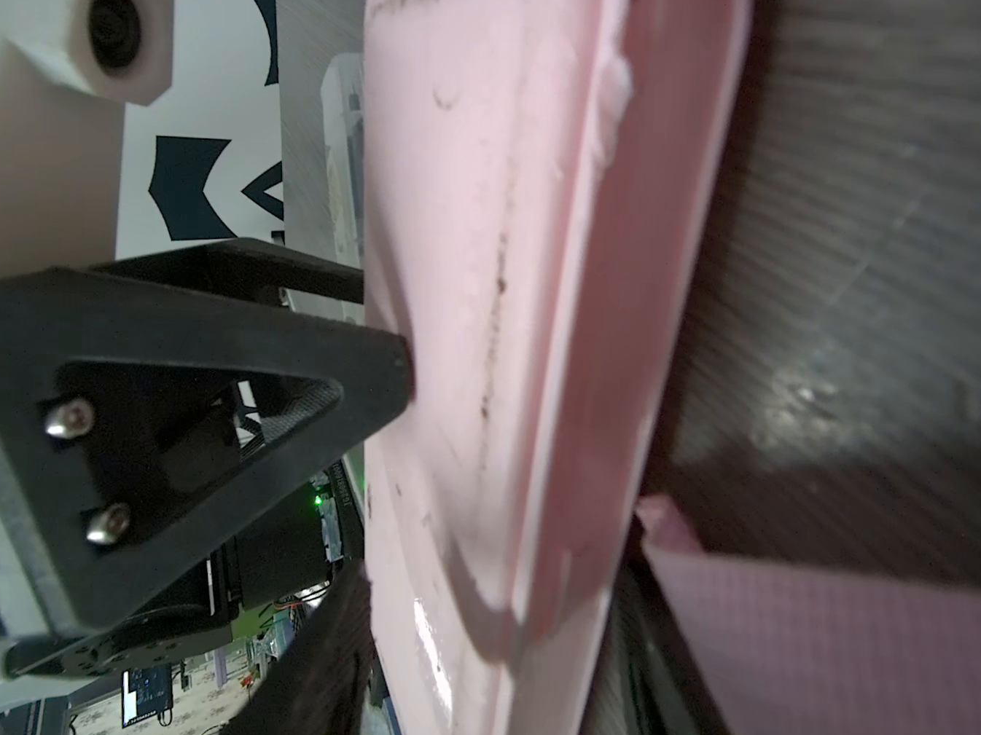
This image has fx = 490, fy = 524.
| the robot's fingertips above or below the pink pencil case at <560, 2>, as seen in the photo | below |
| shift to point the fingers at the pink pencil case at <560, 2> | 0.8 centimetres right and 9.1 centimetres up |
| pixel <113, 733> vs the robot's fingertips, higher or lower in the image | lower |
